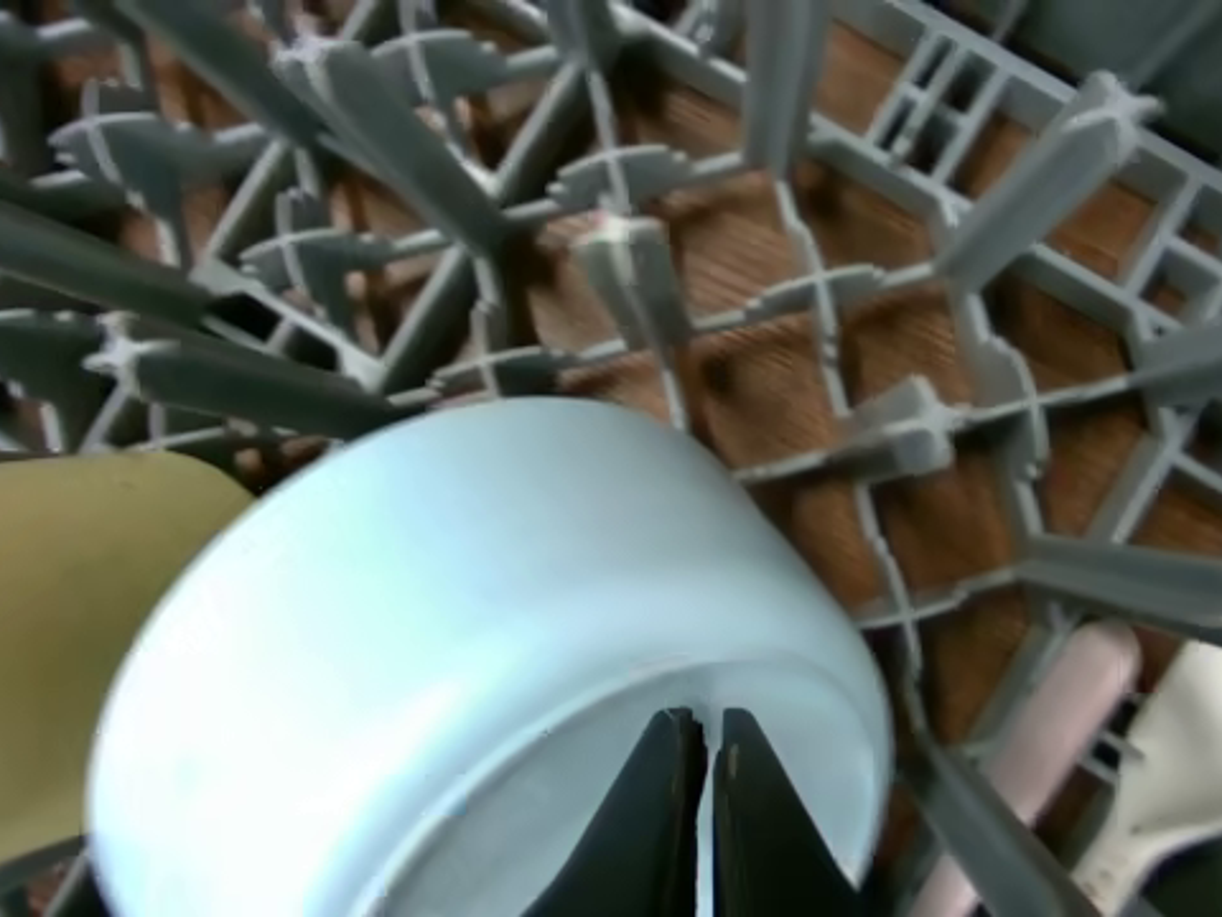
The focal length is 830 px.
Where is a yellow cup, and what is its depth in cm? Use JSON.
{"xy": [11, 612], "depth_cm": 11.9}
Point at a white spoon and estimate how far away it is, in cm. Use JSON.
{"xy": [1200, 739], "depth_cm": 14.9}
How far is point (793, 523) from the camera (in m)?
0.20
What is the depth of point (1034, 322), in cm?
20.3
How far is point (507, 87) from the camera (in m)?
0.21
